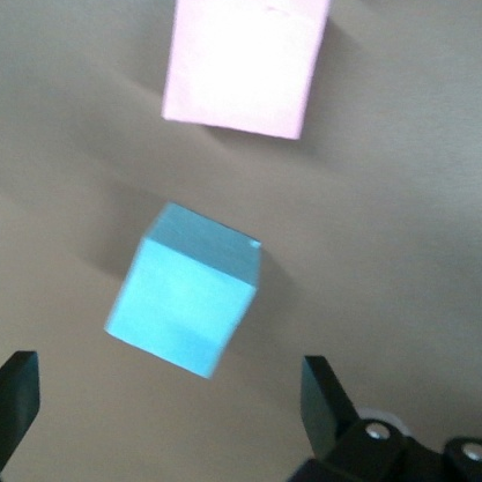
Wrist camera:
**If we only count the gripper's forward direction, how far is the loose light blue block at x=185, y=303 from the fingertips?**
5.9 centimetres.

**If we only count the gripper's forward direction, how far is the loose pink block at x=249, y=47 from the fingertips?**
2.9 centimetres.

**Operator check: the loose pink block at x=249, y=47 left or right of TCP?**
Going by the photo, right.

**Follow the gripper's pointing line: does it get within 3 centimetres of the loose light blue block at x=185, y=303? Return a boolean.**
True

